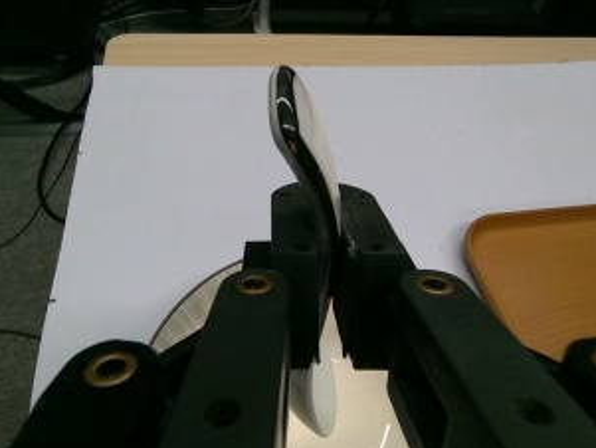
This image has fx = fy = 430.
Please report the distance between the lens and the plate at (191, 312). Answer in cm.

Roughly 21.4 cm

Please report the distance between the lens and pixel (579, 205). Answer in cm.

Roughly 33.8 cm

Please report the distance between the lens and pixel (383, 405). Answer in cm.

Roughly 21.4 cm

